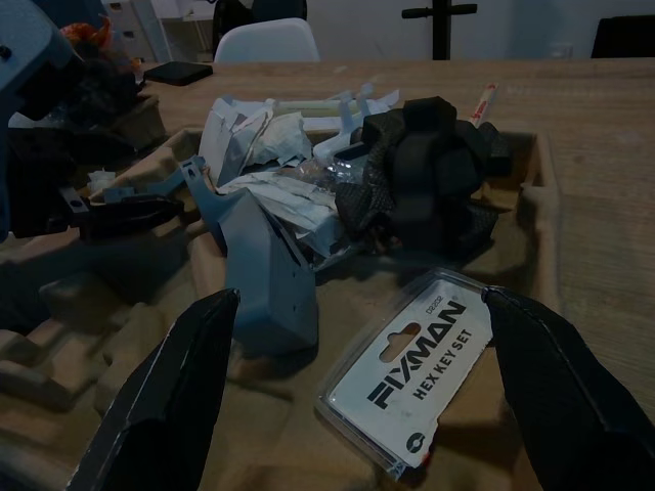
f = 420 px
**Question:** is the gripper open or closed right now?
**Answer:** It's open, with the two black fingers spread apart.

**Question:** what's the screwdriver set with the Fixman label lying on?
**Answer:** It's labelled as a hex key set, not screwdrivers, and it's lying in the brown molded tray.

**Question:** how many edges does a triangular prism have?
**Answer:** Nine edges

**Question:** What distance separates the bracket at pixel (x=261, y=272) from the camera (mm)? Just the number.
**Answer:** 187

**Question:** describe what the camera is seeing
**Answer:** A dim view past two black gripper fingers of a molded brown tray on a wooden table, holding a Fixman hex key set, a blue-grey plastic part, some plastic packaging and a dark bundle.

